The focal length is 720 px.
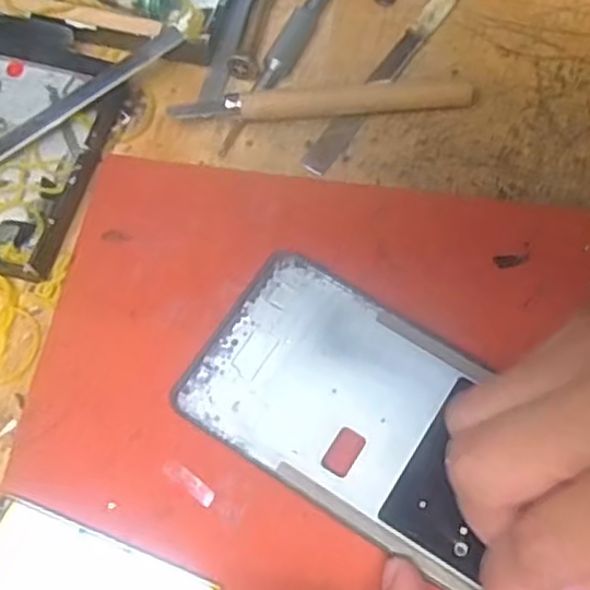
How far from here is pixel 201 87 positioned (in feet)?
1.07

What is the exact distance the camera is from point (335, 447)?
0.26 m

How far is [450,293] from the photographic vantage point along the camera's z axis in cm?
27.6

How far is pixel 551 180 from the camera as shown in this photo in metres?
0.30

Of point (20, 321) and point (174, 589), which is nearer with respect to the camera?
point (174, 589)

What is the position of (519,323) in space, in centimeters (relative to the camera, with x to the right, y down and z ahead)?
(8.7, 1.1, 27.1)

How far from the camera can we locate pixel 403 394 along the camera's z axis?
26.0 centimetres

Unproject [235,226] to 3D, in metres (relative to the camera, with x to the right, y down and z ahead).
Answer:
(-0.023, -0.028, 0.292)

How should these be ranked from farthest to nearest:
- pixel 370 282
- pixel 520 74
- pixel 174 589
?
1. pixel 520 74
2. pixel 370 282
3. pixel 174 589

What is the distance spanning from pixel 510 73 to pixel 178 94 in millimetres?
150

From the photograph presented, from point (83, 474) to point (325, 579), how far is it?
9.0 centimetres

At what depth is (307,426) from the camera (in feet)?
0.85

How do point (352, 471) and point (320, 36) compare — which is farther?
point (320, 36)

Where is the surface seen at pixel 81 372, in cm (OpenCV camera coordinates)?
(-7.7, 2.8, 27.3)

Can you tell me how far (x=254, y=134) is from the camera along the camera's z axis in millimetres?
315

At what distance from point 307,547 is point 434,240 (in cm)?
12.4

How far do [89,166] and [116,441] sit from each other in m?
0.11

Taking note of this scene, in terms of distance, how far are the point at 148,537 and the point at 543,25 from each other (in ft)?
0.91

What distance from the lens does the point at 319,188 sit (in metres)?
0.30

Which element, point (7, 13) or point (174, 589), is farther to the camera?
point (7, 13)

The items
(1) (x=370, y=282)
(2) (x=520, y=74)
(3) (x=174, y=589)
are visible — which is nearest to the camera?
(3) (x=174, y=589)

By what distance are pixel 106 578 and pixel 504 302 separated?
171mm

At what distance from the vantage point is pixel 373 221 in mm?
290
